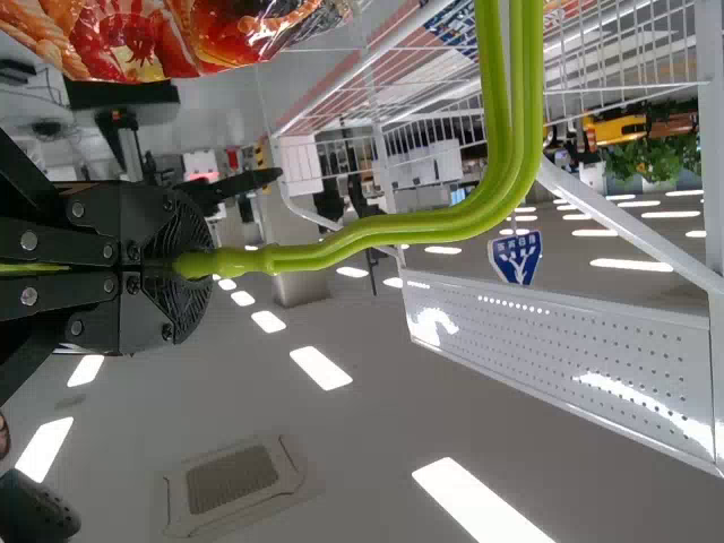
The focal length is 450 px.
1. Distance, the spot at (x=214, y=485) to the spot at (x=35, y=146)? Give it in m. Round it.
about 3.60 m
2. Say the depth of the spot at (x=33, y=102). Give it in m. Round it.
about 3.09 m
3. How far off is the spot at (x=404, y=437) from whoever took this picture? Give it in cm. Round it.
about 305 cm
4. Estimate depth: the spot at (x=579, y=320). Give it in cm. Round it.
about 63 cm
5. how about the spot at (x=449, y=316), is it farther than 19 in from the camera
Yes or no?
yes
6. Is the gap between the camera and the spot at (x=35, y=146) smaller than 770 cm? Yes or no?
yes
